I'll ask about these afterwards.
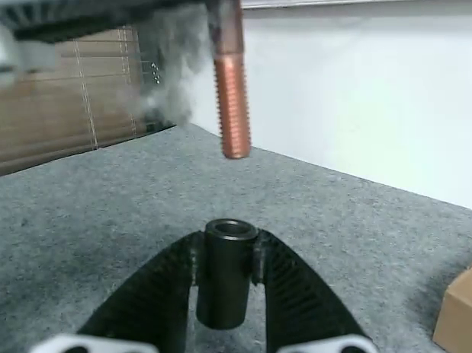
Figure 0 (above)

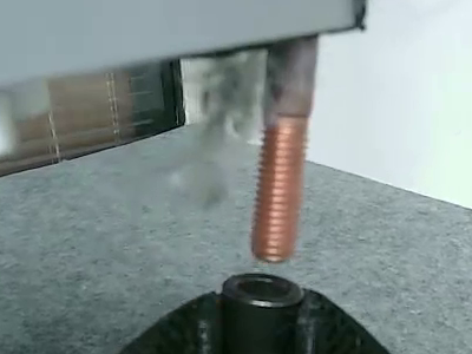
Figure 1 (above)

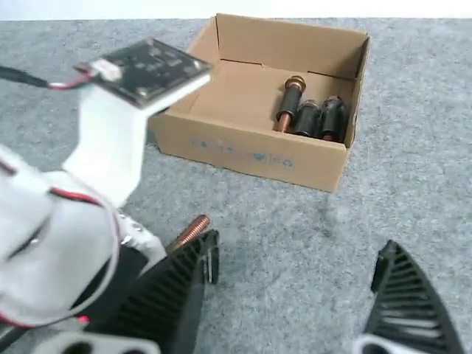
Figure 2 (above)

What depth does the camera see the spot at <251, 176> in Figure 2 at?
Close to 11 in.
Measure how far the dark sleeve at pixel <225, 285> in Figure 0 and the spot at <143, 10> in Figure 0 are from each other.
It comes to 4 in.
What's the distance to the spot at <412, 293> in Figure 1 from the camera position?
Its depth is about 15 in.
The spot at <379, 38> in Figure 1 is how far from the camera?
It's 21 in away.
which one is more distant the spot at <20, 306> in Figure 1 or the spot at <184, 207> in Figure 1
The spot at <184, 207> in Figure 1 is the farther one.
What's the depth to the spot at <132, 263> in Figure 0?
It's 14 in away.
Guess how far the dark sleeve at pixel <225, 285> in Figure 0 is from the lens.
About 5 in.
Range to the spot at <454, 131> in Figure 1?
It's 20 in away.
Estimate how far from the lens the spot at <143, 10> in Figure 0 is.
The spot at <143, 10> in Figure 0 sits about 4 in away.
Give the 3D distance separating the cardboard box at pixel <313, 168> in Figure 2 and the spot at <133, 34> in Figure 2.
About 12 in.
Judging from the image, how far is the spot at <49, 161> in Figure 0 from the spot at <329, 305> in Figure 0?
I get 28 in.
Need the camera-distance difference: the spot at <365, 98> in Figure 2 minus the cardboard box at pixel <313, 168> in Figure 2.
Approximately 3 in.
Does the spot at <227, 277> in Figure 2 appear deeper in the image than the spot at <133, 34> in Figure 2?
No.
